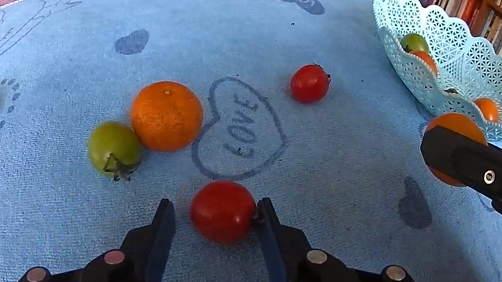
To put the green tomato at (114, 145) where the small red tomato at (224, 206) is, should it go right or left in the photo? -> right
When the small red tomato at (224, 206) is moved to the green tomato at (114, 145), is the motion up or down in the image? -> up
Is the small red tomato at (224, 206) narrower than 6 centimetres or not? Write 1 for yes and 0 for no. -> 1
